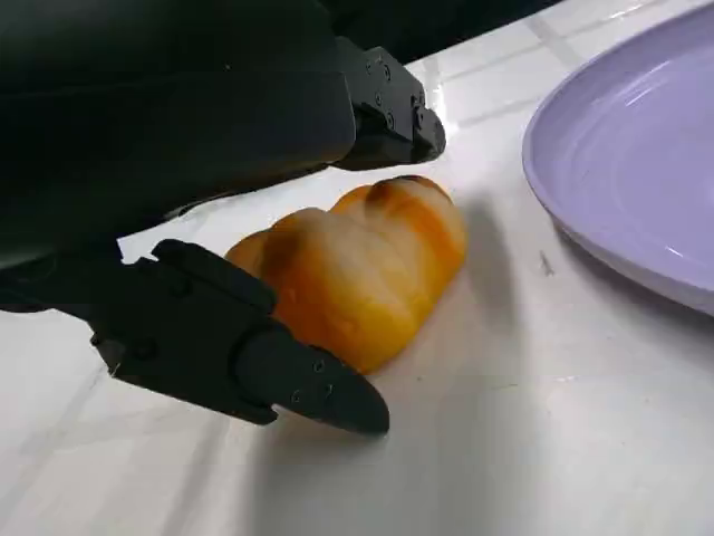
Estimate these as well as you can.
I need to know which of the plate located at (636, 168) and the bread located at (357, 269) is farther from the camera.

The plate

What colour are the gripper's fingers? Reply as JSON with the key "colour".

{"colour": "black"}

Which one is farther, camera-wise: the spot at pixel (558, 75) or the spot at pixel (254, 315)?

The spot at pixel (558, 75)

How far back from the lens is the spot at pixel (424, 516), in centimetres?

Approx. 10.6 cm

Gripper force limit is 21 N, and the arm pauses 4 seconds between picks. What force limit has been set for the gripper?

The gripper force limit is set to 21 N.

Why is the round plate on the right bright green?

It isn't green; it's light purple.

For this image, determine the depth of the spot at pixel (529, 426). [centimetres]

Approx. 11.3 cm

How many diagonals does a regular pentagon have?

A regular pentagon has five diagonals.

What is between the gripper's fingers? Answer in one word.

Bread

